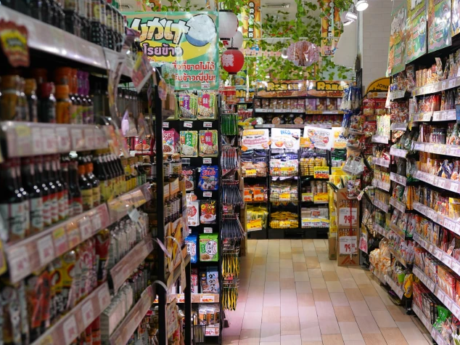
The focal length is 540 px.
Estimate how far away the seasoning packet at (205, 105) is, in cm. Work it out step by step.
Edge pixels: (207, 91), (207, 119)
Actual size: about 26.0 cm
Apparent size = 119 - 91 = 28 px
Distance = focal length * actual size / apparent size = 540 * 26.0 / 28 = 501.4 cm
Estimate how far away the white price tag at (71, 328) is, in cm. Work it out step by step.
Edge pixels: (73, 314), (66, 344)
Actual size: about 9.3 cm
Apparent size = sqrt((73 - 66)^2 + (344 - 314)^2) = 31 px
Distance = focal length * actual size / apparent size = 540 * 9.3 / 31 = 162.0 cm
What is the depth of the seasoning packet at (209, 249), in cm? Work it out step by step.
Edge pixels: (208, 233), (208, 261)
Actual size: about 26.5 cm
Apparent size = 261 - 233 = 28 px
Distance = focal length * actual size / apparent size = 540 * 26.5 / 28 = 511.1 cm
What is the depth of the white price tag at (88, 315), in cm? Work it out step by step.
Edge pixels: (83, 300), (87, 326)
Actual size: about 8.8 cm
Apparent size = sqrt((87 - 83)^2 + (326 - 300)^2) = 26 px
Distance = focal length * actual size / apparent size = 540 * 8.8 / 26 = 182.8 cm
